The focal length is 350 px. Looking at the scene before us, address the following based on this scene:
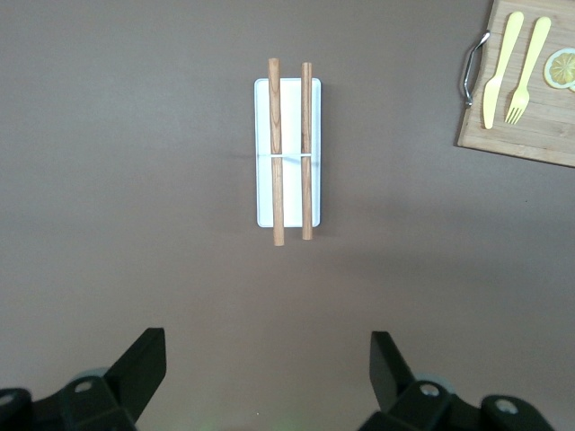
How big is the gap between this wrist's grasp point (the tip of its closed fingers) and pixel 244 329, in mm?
497

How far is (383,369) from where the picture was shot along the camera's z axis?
128mm

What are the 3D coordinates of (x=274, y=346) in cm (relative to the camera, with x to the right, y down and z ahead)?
(-2.9, 23.4, 64.1)

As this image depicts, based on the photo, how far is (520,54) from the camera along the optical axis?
537mm

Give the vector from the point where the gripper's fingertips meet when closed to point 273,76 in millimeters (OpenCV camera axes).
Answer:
(-11, -241, 272)

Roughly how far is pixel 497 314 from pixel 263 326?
0.428 meters

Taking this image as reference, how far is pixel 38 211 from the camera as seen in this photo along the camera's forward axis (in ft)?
1.945

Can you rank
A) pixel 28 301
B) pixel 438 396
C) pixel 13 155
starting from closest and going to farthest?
1. pixel 438 396
2. pixel 13 155
3. pixel 28 301

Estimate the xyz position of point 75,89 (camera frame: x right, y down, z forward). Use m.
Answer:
(-0.346, -0.210, 0.557)

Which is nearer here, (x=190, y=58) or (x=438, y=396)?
(x=438, y=396)

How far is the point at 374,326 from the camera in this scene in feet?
2.084

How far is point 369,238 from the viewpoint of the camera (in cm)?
60.6

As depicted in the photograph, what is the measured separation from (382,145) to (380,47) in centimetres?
15.4

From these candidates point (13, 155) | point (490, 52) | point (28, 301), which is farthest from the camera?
point (28, 301)

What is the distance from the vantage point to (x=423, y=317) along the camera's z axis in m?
0.633

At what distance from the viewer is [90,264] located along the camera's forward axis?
0.611 m

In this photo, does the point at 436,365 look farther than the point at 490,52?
Yes

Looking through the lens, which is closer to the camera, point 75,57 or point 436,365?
point 75,57

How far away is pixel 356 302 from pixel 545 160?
0.395 metres

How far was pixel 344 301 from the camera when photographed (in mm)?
626

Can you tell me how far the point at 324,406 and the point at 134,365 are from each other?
0.635 metres

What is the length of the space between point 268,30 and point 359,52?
0.149m

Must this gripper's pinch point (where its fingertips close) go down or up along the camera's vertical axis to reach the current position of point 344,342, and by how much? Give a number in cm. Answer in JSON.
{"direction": "down", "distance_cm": 16.5}

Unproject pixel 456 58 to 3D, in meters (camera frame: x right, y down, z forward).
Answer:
(0.267, -0.257, 0.553)

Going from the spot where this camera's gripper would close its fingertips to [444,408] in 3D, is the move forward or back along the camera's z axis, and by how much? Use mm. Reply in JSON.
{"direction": "back", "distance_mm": 67}

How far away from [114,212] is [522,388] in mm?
819

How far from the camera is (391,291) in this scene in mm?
624
